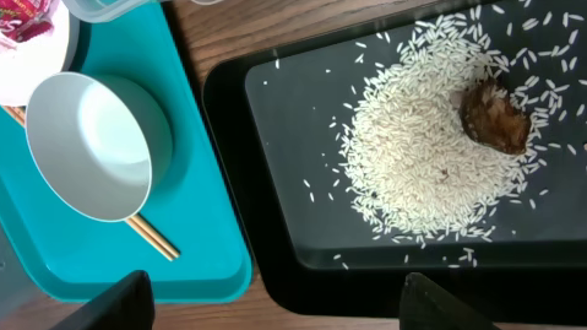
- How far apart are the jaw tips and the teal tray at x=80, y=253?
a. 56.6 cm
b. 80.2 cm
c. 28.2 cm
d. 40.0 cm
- d
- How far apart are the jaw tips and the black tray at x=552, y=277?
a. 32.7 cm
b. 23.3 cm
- b
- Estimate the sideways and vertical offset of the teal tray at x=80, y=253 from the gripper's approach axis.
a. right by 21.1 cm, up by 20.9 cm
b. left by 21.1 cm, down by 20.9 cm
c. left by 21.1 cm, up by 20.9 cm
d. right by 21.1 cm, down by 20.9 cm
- b
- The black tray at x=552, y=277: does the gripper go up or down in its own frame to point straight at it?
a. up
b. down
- b
